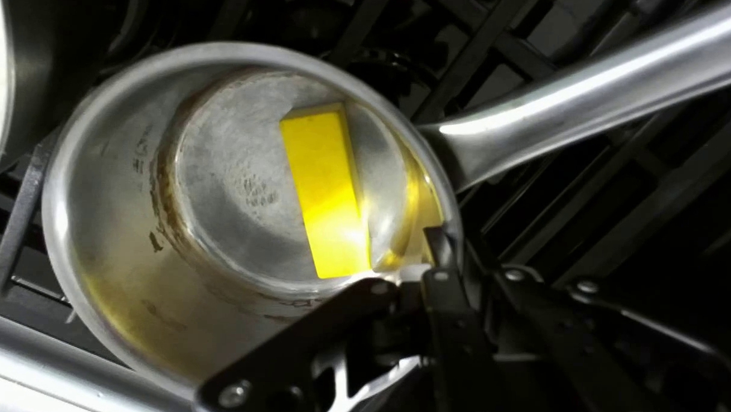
the pot at [244, 174] depth (from camera):
9 inches
the pot at [244, 174] distance from pixel [474, 330]:
6 inches
the handle at [588, 101] depth from viewpoint:
6 inches
est. distance the yellow block at [326, 191] to the handle at [588, 101]:
5 inches
range offset pixel [49, 298] behind the yellow block at [326, 191]:
3 inches
camera range to pixel [20, 398]:
13 inches
real distance pixel [596, 87] to pixel [150, 97]:
6 inches
pixel [578, 13] camera range:
8 inches
